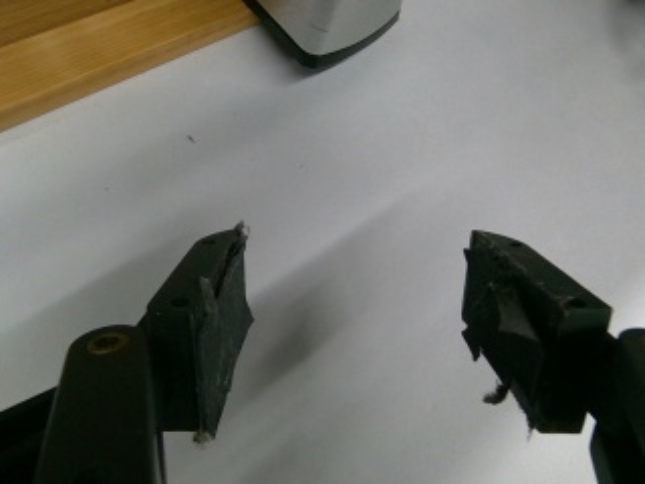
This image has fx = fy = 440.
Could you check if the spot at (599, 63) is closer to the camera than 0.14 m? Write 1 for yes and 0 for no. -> 0
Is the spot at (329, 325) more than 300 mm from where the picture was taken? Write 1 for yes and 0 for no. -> 0
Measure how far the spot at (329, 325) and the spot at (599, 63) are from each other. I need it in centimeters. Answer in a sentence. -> The 3D distance between the spot at (329, 325) and the spot at (599, 63) comes to 19 cm.
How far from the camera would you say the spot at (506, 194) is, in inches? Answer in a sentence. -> The spot at (506, 194) appears at a camera distance of 7 in.
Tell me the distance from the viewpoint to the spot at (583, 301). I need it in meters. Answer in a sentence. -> From where the picture was taken, the spot at (583, 301) is about 0.07 m away.
